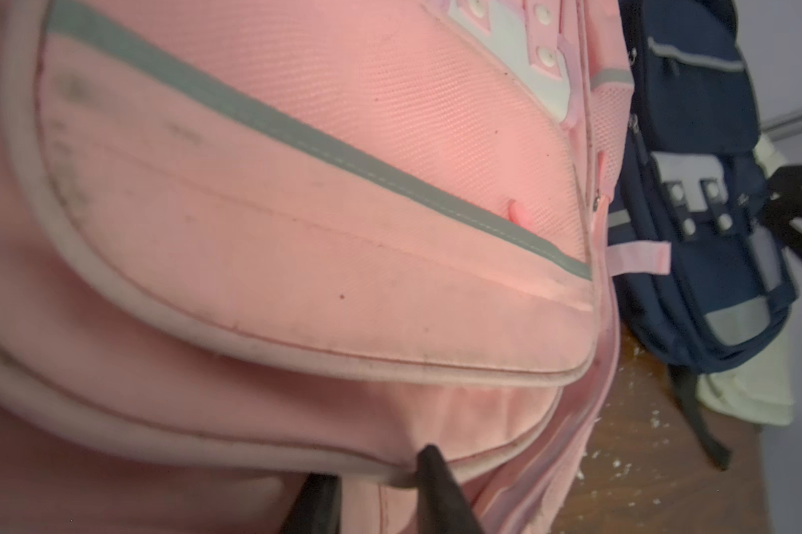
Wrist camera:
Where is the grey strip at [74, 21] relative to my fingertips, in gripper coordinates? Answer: 0.061 m to the left, 0.095 m up, 0.017 m forward
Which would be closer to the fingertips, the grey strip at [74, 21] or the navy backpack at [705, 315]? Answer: grey strip
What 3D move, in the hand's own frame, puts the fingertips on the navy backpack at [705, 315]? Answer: 0.283 m to the right, 0.093 m down, 0.164 m forward
